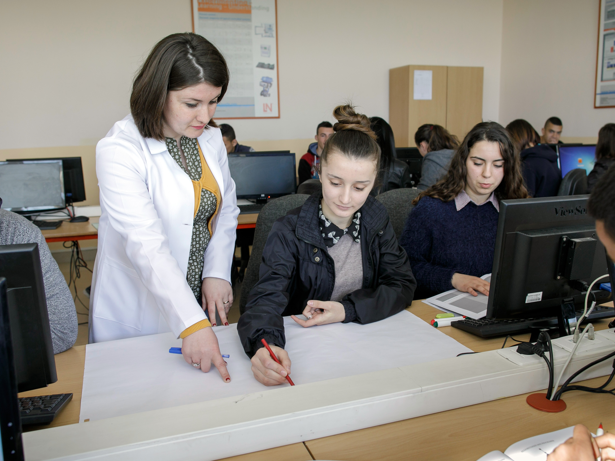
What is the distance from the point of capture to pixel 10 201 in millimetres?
2984

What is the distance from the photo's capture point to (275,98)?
5276mm

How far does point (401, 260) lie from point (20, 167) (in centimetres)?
265

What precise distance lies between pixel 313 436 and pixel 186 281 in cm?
47

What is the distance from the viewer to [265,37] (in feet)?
16.8

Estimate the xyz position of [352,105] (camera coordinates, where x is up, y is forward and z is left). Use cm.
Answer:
(39, 150, -14)

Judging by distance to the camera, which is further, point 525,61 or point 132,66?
point 525,61

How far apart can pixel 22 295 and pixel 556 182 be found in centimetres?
346

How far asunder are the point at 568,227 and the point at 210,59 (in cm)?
93

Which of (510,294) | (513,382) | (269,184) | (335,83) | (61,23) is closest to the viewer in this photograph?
(513,382)

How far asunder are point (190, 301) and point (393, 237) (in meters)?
0.65

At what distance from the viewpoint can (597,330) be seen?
47.1 inches

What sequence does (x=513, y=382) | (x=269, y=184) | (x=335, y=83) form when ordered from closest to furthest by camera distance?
(x=513, y=382) → (x=269, y=184) → (x=335, y=83)

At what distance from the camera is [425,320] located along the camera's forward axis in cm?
127

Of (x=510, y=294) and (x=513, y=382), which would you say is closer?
(x=513, y=382)

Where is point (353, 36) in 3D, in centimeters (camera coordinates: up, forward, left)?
(225, 552, -53)

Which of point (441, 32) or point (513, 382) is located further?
point (441, 32)

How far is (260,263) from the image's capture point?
4.60ft

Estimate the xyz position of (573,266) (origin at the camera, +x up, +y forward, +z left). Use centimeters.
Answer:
(-8, 108, -60)

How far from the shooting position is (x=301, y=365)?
3.33 ft

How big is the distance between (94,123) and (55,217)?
1.83 m

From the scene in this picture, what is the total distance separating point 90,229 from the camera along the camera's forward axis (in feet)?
9.41

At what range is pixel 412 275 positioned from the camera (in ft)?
4.59
